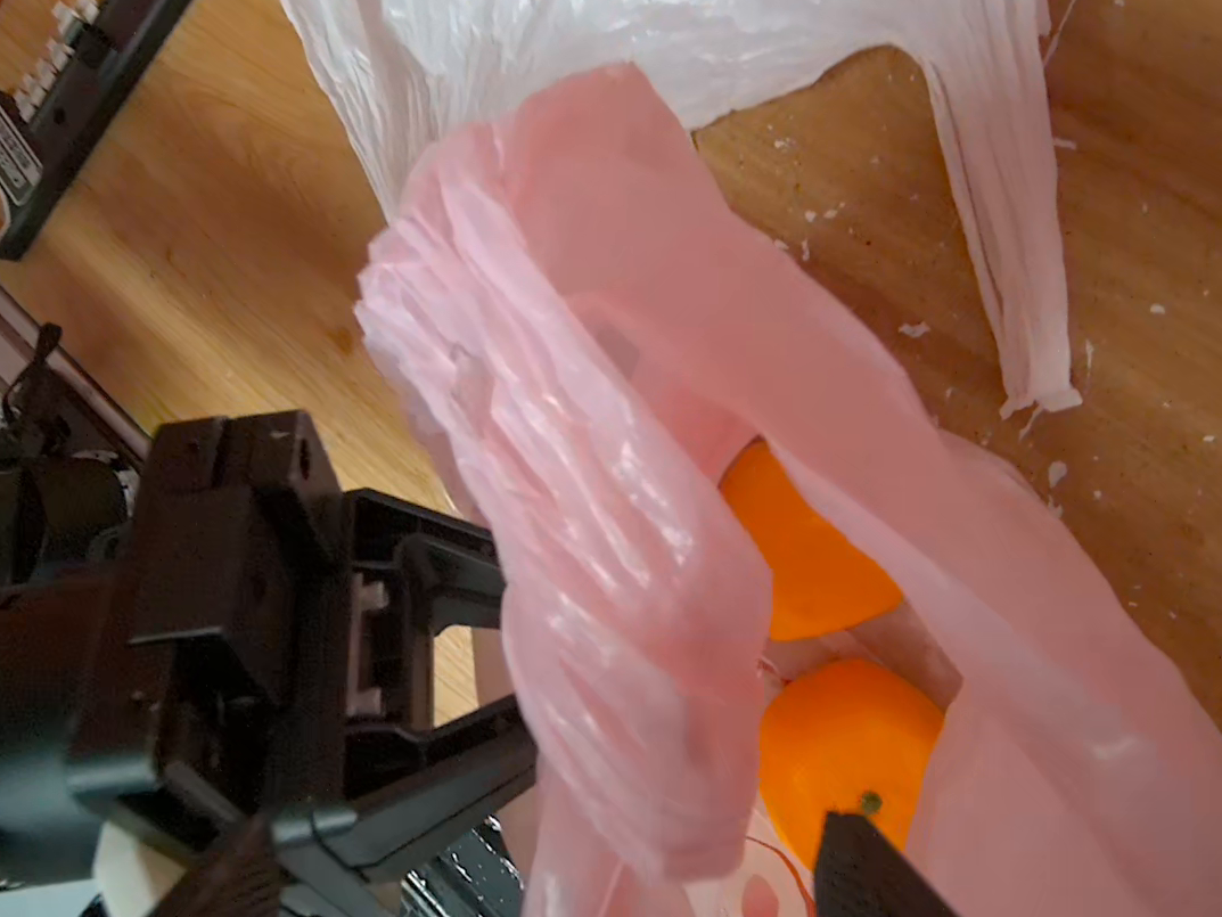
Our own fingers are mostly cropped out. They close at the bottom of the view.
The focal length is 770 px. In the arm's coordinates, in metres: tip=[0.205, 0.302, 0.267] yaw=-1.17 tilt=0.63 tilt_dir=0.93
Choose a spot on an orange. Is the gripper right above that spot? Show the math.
Orange: at (850, 722)
Going straight down, the gripper lands at: (566, 846)
Error right in the image ≈ 0.035 m
Error up in the image ≈ -0.037 m, ignoring height (the point only appears above the landing spot because of the viewpoint)
Image right, in the arm's axes = (cos(yaw), sin(yaw)) = (cos(-1.17), sin(-1.17)) = (0.390, -0.921)
Image up, in the arm's axes = (-sin(yaw), cos(yaw)) = (0.921, 0.390)
Move = error right × image right + error up × image up = 0.035 × (0.390, -0.921) + (-0.037) × (0.921, 0.390) = (-0.020, -0.047) m
Goal = tip + move = (0.205, 0.302) + (-0.020, -0.047) = (0.185, 0.255) m
Distance to move = √((-0.020)² + (-0.047)²) = 0.051 m
Lined up (within 0.02 m)? 0.051 ≥ 0.02, so no
